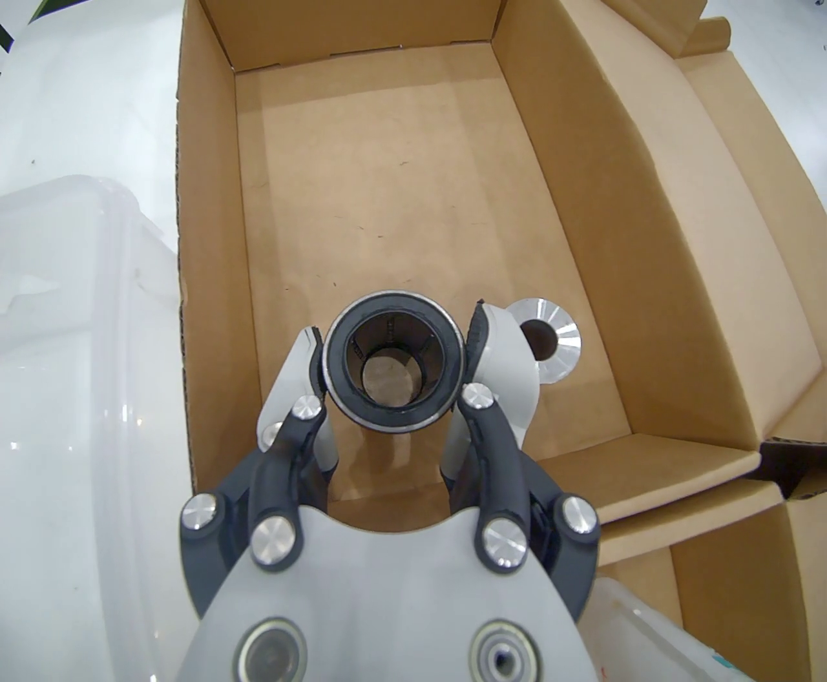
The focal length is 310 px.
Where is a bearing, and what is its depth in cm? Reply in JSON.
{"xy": [360, 407], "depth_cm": 10.3}
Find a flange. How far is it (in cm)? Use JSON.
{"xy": [562, 339], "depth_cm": 13.2}
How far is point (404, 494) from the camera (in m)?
0.159
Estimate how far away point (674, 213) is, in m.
0.129
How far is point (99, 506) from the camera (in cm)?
16.0
